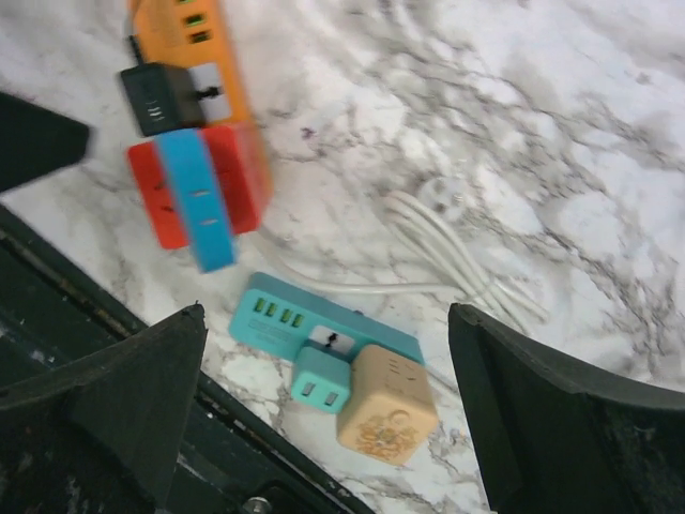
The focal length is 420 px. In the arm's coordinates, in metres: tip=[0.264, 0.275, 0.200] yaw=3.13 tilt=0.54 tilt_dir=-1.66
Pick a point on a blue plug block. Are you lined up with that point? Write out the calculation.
Blue plug block: pixel (184, 154)
Spot straight below the gripper: (329, 206)
Offset right in the image: about -0.058 m
Offset up in the image: about 0.052 m
Image right, in the arm's axes = (cos(yaw), sin(yaw)) = (cos(3.13), sin(3.13)) = (-1.000, 0.012)
Image up, in the arm's axes = (-sin(yaw), cos(yaw)) = (-0.012, -1.000)
Move = offset right * image right + offset up * image up = -0.058 * (-1.000, 0.012) + 0.052 * (-0.012, -1.000) = (0.057, -0.053) m
Goal = tip + move = (0.264, 0.275) + (0.057, -0.053) = (0.321, 0.222) m
Distance to move = sqrt(0.057^2 + (-0.053)^2) = 0.078 m
Lined up (within 0.02 m)? 0.078 >= 0.02, so no
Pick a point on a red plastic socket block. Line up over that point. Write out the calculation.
Red plastic socket block: pixel (231, 144)
Spot straight below the gripper: (329, 206)
Offset right in the image: about -0.050 m
Offset up in the image: about 0.053 m
Image right, in the arm's axes = (cos(yaw), sin(yaw)) = (cos(3.13), sin(3.13)) = (-1.000, 0.012)
Image up, in the arm's axes = (-sin(yaw), cos(yaw)) = (-0.012, -1.000)
Move = offset right * image right + offset up * image up = -0.050 * (-1.000, 0.012) + 0.053 * (-0.012, -1.000) = (0.049, -0.054) m
Goal = tip + move = (0.264, 0.275) + (0.049, -0.054) = (0.313, 0.221) m
Distance to move = sqrt(0.049^2 + (-0.054)^2) = 0.073 m
Lined up before moving (within 0.02 m)? 0.073 >= 0.02, so no
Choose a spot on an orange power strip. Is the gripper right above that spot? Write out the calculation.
Orange power strip: pixel (182, 32)
Spot straight below the gripper: (329, 206)
Offset right in the image: about -0.085 m
Offset up in the image: about 0.117 m
Image right, in the arm's axes = (cos(yaw), sin(yaw)) = (cos(3.13), sin(3.13)) = (-1.000, 0.012)
Image up, in the arm's axes = (-sin(yaw), cos(yaw)) = (-0.012, -1.000)
Move = offset right * image right + offset up * image up = -0.085 * (-1.000, 0.012) + 0.117 * (-0.012, -1.000) = (0.084, -0.118) m
Goal = tip + move = (0.264, 0.275) + (0.084, -0.118) = (0.348, 0.157) m
Distance to move = sqrt(0.084^2 + (-0.118)^2) = 0.145 m
Lined up (within 0.02 m)? 0.145 >= 0.02, so no
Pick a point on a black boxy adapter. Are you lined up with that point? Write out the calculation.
Black boxy adapter: pixel (163, 96)
Spot straight below the gripper: (329, 206)
Offset right in the image: about -0.086 m
Offset up in the image: about 0.078 m
Image right, in the arm's axes = (cos(yaw), sin(yaw)) = (cos(3.13), sin(3.13)) = (-1.000, 0.012)
Image up, in the arm's axes = (-sin(yaw), cos(yaw)) = (-0.012, -1.000)
Move = offset right * image right + offset up * image up = -0.086 * (-1.000, 0.012) + 0.078 * (-0.012, -1.000) = (0.085, -0.079) m
Goal = tip + move = (0.264, 0.275) + (0.085, -0.079) = (0.349, 0.196) m
Distance to move = sqrt(0.085^2 + (-0.079)^2) = 0.116 m
Lined up (within 0.02 m)? 0.116 >= 0.02, so no
